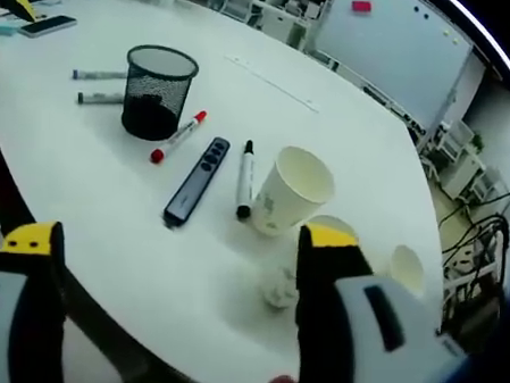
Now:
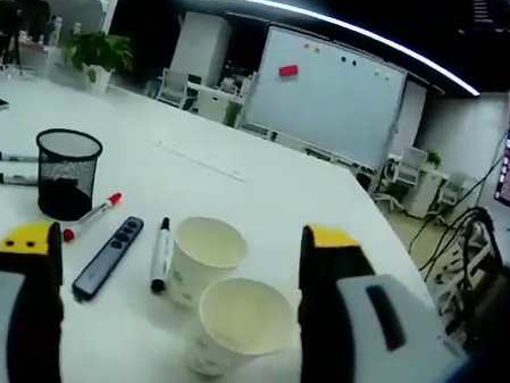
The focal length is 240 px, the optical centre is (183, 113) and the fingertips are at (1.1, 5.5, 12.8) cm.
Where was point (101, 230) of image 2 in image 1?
[189, 150]
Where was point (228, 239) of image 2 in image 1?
[320, 173]
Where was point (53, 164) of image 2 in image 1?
[149, 83]
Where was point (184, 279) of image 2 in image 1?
[274, 208]
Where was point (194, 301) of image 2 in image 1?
[280, 231]
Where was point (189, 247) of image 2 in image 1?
[288, 177]
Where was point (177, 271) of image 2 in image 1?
[271, 199]
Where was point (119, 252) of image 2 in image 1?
[209, 175]
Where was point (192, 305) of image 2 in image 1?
[275, 234]
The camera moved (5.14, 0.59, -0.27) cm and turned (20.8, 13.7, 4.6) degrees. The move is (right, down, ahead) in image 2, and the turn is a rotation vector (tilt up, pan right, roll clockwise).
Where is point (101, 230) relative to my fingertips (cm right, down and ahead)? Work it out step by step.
In image 1: (189, 150)
Lens distortion: too large to triangulate
Depth by eye ~ 27.2 cm
Right of the camera ~ -10.6 cm
Down from the camera ~ 15.2 cm
Offset = (right, down, depth) - fingertips = (-10.6, 15.2, 27.2) - (1.1, 5.5, 12.8) = (-11.7, 9.7, 14.4) cm
Between the fingers? no
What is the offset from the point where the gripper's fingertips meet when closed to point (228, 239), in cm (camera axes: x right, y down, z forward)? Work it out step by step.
In image 1: (320, 173)
Lens distortion: too large to triangulate
Depth by eye ~ 21.5 cm
Right of the camera ~ 4.6 cm
Down from the camera ~ 12.7 cm
Offset = (right, down, depth) - fingertips = (4.6, 12.7, 21.5) - (1.1, 5.5, 12.8) = (3.5, 7.2, 8.7) cm
Between the fingers? no
